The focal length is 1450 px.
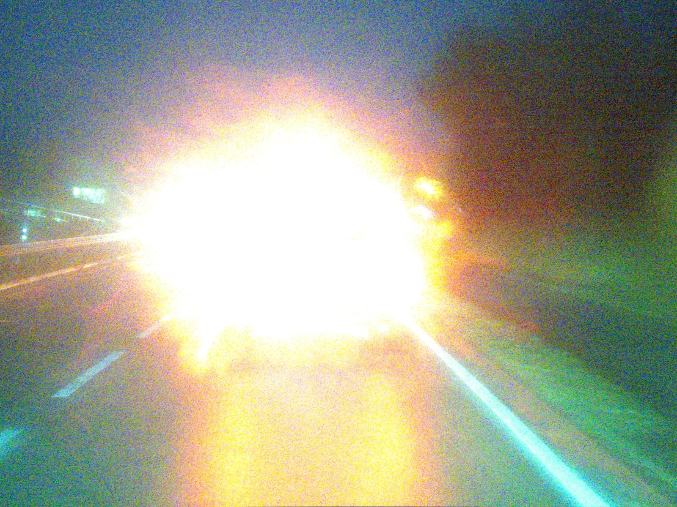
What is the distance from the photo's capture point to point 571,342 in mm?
15034

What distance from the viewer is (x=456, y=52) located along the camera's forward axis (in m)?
69.7

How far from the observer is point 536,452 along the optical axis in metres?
9.38

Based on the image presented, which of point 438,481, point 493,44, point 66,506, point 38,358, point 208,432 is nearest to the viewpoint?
point 66,506

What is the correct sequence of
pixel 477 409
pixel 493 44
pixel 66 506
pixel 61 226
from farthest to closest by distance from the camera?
1. pixel 493 44
2. pixel 61 226
3. pixel 477 409
4. pixel 66 506

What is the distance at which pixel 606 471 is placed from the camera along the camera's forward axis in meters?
8.07

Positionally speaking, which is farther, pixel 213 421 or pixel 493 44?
pixel 493 44

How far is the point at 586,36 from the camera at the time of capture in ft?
139

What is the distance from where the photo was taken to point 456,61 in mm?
69970

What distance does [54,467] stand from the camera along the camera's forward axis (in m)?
8.38

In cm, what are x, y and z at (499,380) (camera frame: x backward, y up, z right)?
(-1267, -110, 141)

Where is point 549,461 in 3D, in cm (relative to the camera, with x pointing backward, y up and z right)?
(-886, -126, 129)

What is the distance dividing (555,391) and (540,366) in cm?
140

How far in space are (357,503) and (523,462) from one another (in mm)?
1637

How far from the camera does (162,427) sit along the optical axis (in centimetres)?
983

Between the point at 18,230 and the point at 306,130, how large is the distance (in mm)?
21233

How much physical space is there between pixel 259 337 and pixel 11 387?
315cm

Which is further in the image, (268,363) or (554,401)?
(268,363)

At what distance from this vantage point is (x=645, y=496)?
7.59 m

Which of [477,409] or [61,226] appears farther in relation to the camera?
[61,226]

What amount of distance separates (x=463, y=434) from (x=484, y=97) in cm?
5967

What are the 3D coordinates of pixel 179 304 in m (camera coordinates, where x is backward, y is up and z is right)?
(-14.43, -0.51, -1.58)

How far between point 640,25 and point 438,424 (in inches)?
435
